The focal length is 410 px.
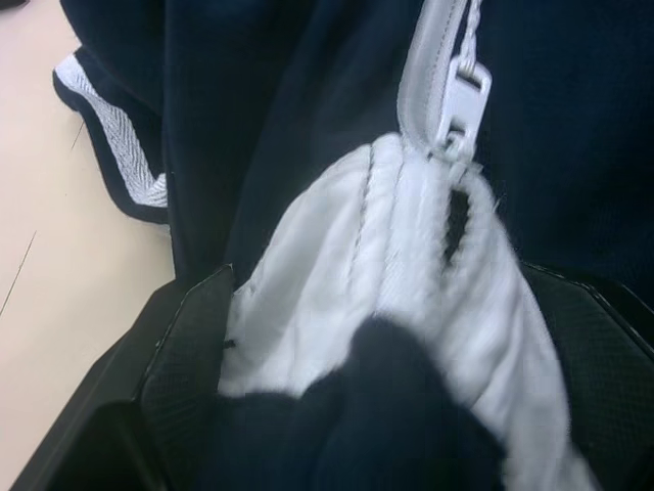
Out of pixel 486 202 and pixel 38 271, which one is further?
pixel 38 271

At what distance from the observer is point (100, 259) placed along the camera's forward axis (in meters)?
0.143

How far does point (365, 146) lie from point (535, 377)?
0.055 metres

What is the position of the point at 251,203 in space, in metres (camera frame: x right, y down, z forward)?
(-0.019, -0.011, 0.101)

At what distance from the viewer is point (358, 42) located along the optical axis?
0.098 m

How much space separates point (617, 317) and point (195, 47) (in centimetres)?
10.2

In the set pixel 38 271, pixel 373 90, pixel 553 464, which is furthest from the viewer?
pixel 38 271

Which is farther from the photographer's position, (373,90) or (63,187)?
(63,187)

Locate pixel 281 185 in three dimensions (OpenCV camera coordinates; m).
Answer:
(-0.011, -0.015, 0.100)

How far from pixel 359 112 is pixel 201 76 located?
0.127 ft

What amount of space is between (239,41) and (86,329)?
103mm

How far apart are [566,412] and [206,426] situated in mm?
65

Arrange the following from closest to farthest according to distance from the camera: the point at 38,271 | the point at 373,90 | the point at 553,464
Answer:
the point at 553,464
the point at 373,90
the point at 38,271

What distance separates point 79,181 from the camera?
0.164 meters

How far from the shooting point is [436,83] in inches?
3.34

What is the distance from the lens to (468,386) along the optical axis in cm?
6.3

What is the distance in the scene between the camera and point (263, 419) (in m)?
0.072

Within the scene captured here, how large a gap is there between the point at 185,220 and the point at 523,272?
0.274 ft

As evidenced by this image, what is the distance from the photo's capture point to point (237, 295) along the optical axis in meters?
0.097

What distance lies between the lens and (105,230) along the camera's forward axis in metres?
0.147

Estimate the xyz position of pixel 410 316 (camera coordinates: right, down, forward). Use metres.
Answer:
(0.013, 0.011, 0.065)

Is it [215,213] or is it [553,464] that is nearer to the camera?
[553,464]

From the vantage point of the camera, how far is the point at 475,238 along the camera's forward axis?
7.3cm
